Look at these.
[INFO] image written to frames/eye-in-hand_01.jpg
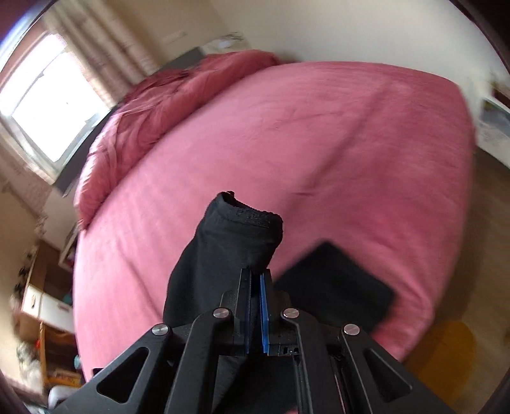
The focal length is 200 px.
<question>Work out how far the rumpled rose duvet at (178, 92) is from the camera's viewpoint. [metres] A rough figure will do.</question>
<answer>0.86 meters.</answer>
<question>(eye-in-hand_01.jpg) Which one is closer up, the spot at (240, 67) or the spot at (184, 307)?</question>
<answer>The spot at (184, 307).</answer>
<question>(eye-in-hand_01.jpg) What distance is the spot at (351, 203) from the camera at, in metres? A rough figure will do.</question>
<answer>0.26 meters.</answer>
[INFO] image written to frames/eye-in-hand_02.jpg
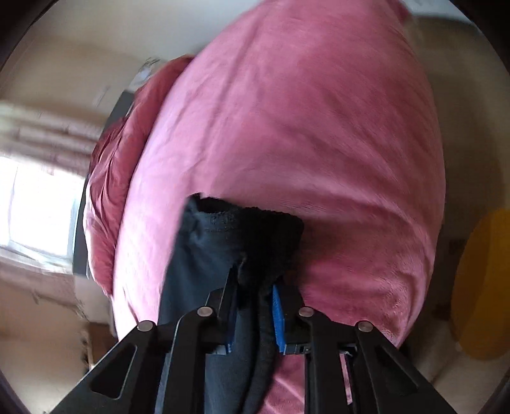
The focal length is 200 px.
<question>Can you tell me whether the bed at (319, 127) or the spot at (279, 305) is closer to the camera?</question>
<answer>The spot at (279, 305).</answer>
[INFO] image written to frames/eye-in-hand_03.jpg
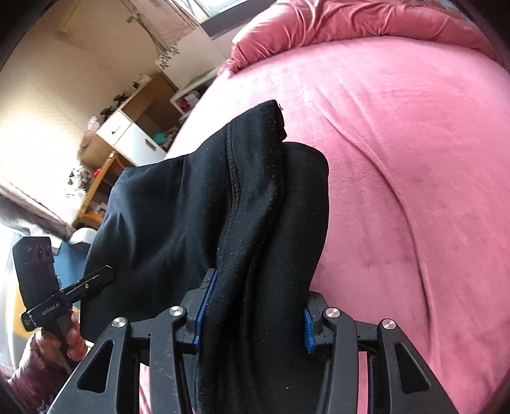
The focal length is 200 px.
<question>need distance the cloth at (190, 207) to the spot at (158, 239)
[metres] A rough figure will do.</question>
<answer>0.05 meters.</answer>
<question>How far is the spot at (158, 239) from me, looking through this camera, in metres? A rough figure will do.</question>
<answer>0.15 meters.</answer>
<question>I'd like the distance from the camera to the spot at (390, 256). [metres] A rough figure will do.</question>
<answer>0.14 meters.</answer>
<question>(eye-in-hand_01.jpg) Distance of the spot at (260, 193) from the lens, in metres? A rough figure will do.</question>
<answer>0.34 meters.</answer>
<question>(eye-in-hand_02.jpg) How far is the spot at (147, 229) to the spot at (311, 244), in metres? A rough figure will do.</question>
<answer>0.44 meters.</answer>
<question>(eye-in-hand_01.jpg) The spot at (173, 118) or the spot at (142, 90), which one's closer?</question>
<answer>The spot at (173, 118).</answer>
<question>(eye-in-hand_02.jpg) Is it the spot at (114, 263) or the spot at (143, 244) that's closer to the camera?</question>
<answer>The spot at (143, 244).</answer>
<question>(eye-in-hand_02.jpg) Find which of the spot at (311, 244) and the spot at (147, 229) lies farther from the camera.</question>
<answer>The spot at (147, 229).</answer>
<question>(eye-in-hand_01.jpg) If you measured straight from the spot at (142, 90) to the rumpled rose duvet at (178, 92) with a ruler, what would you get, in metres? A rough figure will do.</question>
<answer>0.62 meters.</answer>
